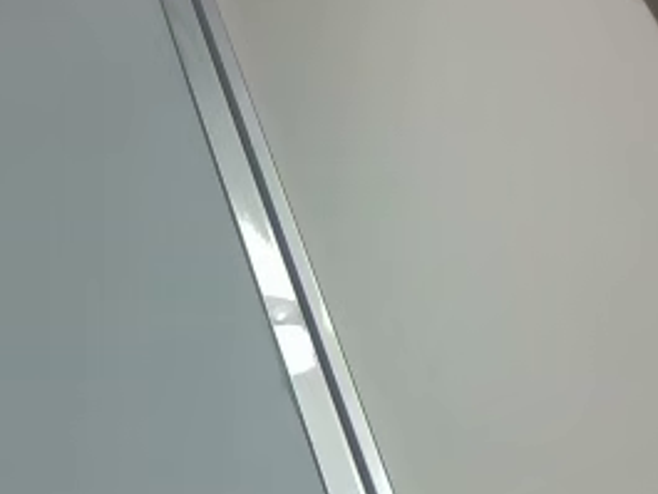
What's the distance from my viewpoint to the spot at (455, 115)? A rough figure will do. Answer: 475 millimeters
What's the distance from my viewpoint to the spot at (40, 453)? A rough figure will do. Answer: 385 millimeters
What's the distance from my viewpoint to the spot at (453, 395)? A rough figure will do. Answer: 403 millimeters
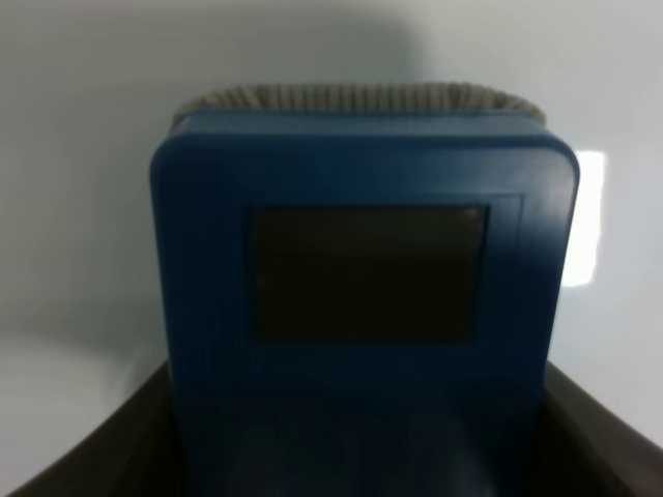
What's the distance from my viewpoint to the spot at (595, 243)? A rough figure will do. Answer: 121 millimeters
What's the distance from my viewpoint to the spot at (65, 211)? A rough figure will do. Answer: 114 millimeters
What's the distance from my viewpoint to the spot at (234, 419)? A rough figure will do. Answer: 91 millimeters
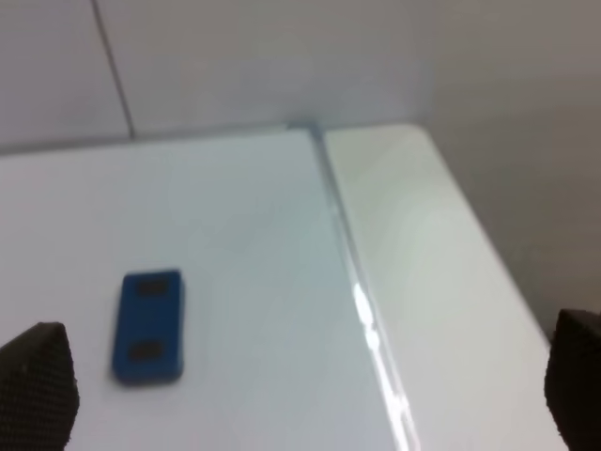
What's the distance from my viewpoint to the spot at (112, 106)? A rough figure will do. Answer: 639 millimeters
What's the distance from my viewpoint to the spot at (69, 254)? A rough figure will do. Answer: 551 millimeters
What's the distance from my viewpoint to the spot at (524, 103)? A rough figure will do. Answer: 683 millimeters
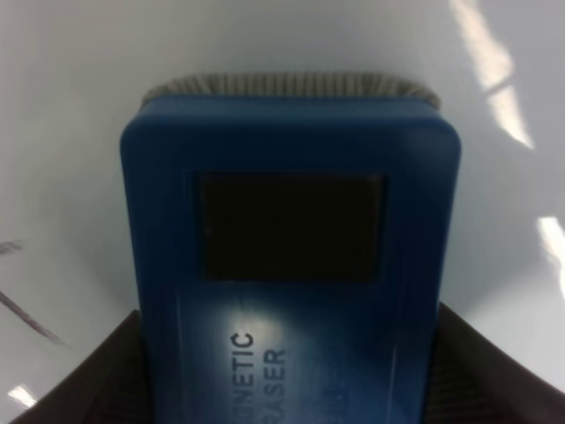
What's the distance from my viewpoint to the spot at (392, 378)? A rough figure will do. Answer: 104 millimeters
What's the distance from my viewpoint to the spot at (270, 281)? A rough figure will do. Answer: 96 millimeters
What's the distance from my viewpoint to the spot at (97, 291)? A rough figure will do. Answer: 128 millimeters
